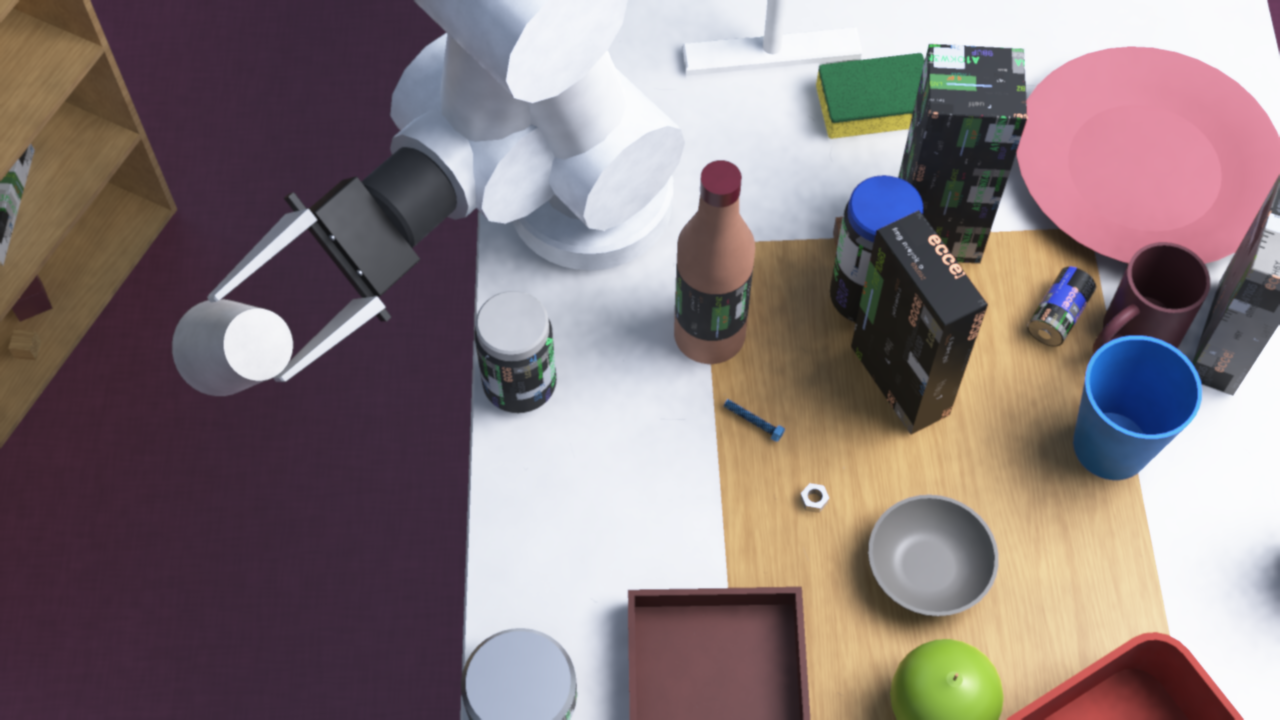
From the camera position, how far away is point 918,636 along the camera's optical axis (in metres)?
1.364

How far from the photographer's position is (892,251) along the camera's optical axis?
1.313m

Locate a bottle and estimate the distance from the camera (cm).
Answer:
[714,270], 134.8 cm

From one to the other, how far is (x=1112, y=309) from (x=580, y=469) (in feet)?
1.490

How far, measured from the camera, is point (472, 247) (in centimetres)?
249.3

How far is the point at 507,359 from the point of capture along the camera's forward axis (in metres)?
1.371

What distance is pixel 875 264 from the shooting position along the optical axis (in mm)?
1354

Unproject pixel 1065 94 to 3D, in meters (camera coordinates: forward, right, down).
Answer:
(1.586, 0.378, -0.236)

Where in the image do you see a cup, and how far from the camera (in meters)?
(1135, 402), 1.429 meters

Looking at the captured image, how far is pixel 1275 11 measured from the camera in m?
2.691

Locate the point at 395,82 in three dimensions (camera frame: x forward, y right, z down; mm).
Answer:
(2628, -360, -408)

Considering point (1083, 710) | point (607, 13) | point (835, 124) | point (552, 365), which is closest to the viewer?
point (607, 13)

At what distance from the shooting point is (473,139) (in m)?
1.370

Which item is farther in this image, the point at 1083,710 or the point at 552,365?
the point at 552,365

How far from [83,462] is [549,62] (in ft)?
4.401

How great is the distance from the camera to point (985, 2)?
1.655 metres

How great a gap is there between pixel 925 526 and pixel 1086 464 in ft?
0.468

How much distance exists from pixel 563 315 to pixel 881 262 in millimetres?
293

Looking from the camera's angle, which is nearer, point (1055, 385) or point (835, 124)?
point (1055, 385)
